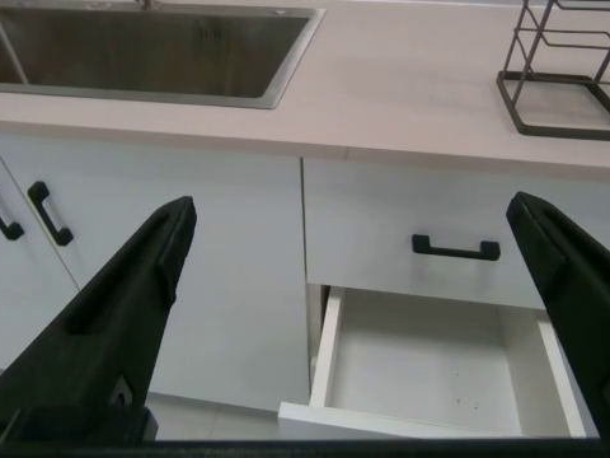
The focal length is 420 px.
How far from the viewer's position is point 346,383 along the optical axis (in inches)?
25.80

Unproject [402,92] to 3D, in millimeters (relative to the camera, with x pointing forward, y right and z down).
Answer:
(515, 121, -170)

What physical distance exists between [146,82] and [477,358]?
2.779ft

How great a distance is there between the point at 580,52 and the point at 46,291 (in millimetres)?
954

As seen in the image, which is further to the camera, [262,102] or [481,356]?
[481,356]

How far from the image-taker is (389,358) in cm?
68.6

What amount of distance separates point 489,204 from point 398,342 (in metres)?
0.343

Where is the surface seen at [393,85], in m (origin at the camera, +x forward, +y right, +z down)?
(0.529, 0.113, -0.183)

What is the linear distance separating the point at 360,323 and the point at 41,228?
0.518m

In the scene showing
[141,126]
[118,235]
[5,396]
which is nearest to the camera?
[5,396]

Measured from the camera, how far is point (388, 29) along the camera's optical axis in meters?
0.721

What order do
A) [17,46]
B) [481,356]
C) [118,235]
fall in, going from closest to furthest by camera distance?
[118,235], [481,356], [17,46]

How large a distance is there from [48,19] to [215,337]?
722mm

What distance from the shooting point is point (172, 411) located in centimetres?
93.8

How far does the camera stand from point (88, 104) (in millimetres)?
499

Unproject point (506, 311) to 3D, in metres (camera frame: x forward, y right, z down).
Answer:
(0.698, 0.347, 0.142)

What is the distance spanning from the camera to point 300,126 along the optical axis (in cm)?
44.9

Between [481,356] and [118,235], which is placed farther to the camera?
[481,356]

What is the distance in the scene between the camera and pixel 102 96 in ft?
1.688

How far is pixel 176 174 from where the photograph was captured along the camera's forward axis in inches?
19.51

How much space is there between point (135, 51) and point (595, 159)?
0.843 m

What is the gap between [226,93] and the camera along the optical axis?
872 mm

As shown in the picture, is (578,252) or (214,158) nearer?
(578,252)
